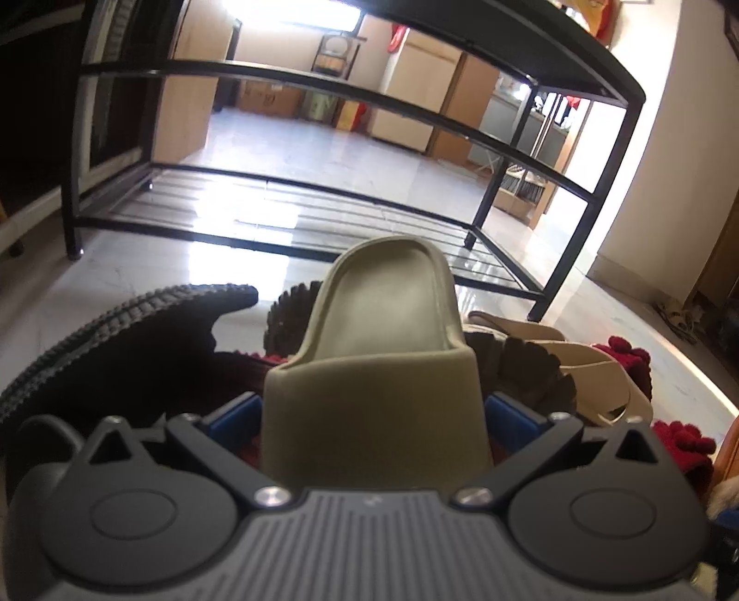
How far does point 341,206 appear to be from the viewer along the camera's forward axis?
0.73 metres

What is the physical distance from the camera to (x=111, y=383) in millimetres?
165

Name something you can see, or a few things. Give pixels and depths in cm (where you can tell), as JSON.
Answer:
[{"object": "treaded brown sole", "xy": [536, 365], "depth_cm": 17.8}, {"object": "black sole", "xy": [115, 333], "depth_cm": 16.5}, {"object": "slide", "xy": [383, 333]}, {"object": "beige sandal", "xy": [586, 365], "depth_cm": 27.6}, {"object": "rack", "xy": [351, 217], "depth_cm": 68.7}]

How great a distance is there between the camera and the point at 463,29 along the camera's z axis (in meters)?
0.41

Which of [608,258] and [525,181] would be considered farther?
[525,181]

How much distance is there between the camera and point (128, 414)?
181 millimetres

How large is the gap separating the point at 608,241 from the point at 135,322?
1.31m

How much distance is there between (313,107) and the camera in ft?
7.85

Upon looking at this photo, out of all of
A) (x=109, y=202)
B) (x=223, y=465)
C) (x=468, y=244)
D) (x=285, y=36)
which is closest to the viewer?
(x=223, y=465)

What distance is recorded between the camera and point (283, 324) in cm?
27.6

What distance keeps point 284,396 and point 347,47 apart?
312.8 cm

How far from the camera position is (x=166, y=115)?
553 millimetres

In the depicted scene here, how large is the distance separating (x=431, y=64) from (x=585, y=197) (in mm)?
2335

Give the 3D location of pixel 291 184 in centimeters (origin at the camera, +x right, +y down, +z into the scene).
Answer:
(-16.0, -26.0, 63.6)

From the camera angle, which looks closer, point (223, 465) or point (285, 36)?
point (223, 465)

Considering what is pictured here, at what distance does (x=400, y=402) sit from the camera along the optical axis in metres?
0.11

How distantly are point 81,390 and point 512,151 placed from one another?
0.49m

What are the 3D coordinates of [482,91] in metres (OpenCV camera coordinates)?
(0.859, -1.725, 2.136)
